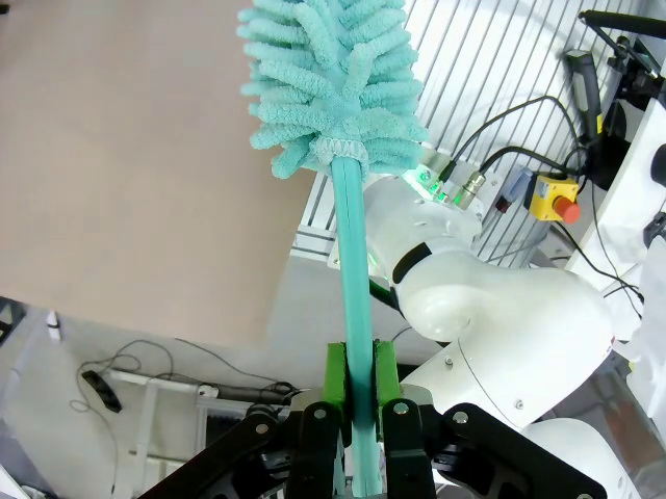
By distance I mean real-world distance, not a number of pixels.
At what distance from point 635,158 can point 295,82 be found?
0.66 metres

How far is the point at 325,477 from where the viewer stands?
0.257ft

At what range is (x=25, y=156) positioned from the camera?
314mm

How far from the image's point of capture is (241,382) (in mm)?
1868

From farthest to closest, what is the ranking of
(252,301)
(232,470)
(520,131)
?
(520,131) → (252,301) → (232,470)

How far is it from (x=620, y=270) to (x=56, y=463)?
3760mm

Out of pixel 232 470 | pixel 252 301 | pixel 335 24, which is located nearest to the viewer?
pixel 232 470

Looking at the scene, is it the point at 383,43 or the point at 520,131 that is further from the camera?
the point at 520,131

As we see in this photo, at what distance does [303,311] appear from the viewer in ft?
5.45

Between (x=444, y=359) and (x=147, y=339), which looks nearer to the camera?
(x=444, y=359)

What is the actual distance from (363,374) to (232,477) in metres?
0.06

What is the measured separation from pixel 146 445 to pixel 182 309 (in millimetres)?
1515

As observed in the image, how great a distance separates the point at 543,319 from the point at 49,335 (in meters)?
2.08

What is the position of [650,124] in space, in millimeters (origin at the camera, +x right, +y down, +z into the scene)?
(542, -228, 459)

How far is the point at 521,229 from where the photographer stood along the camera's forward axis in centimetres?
66.6

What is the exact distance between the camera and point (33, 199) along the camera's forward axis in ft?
1.13

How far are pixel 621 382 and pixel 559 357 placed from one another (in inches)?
113.31

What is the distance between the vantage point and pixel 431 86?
50.0 cm

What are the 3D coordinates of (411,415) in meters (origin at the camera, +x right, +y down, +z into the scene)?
(0.021, 0.045, 0.098)

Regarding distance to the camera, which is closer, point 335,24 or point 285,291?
point 335,24

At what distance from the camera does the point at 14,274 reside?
388 mm

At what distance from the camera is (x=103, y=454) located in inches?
85.06

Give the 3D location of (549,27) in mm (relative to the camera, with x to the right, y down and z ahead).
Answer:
(344, -369, 462)
